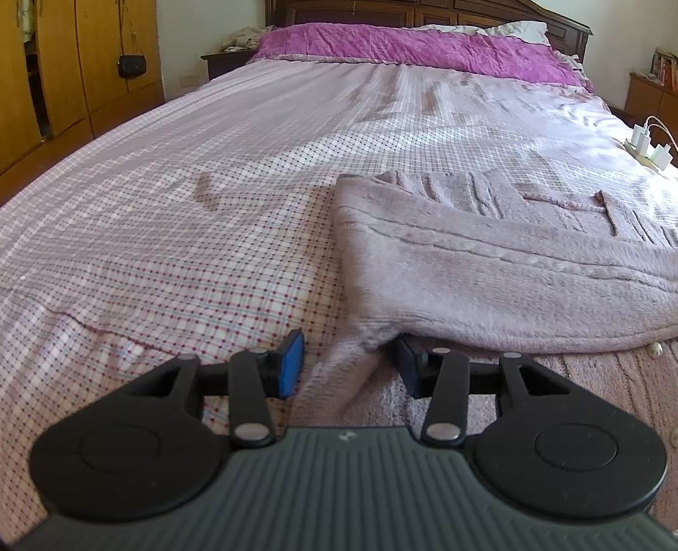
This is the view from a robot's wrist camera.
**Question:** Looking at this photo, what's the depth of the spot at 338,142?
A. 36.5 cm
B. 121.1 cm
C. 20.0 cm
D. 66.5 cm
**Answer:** A

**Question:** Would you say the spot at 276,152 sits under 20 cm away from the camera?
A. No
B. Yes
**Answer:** A

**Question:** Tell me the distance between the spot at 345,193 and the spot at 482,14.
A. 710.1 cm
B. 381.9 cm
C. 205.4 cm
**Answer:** C

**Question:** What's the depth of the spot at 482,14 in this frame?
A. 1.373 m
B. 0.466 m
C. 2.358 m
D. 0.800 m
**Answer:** A

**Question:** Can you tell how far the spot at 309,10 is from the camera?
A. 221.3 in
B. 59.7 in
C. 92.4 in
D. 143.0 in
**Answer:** B

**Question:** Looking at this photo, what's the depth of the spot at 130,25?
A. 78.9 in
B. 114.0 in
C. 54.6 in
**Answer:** C

